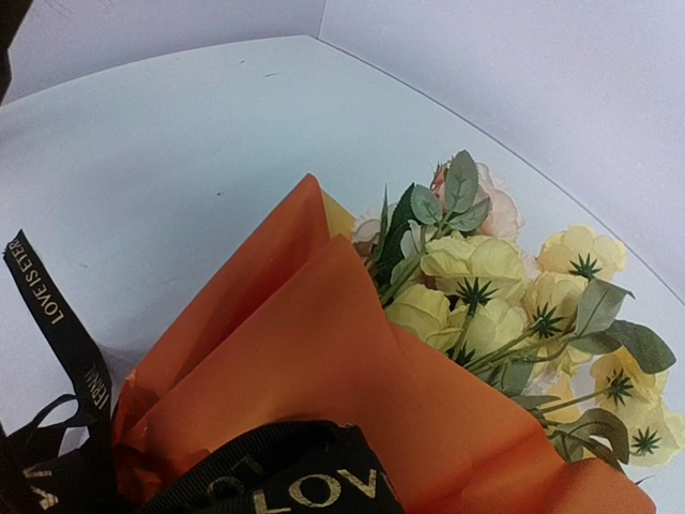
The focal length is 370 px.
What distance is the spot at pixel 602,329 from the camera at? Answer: Measured from the camera, the spot at pixel 602,329 is 0.145 m away.
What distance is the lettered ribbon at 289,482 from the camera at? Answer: Measured from the camera, the lettered ribbon at 289,482 is 0.067 m away.
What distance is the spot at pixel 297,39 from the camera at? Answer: Measured from the camera, the spot at pixel 297,39 is 0.596 m away.
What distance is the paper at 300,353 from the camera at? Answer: Measured from the camera, the paper at 300,353 is 0.111 m away.
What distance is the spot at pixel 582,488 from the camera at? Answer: Measured from the camera, the spot at pixel 582,488 is 0.103 m away.
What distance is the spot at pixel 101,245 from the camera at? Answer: Measured from the camera, the spot at pixel 101,245 is 0.226 m away.
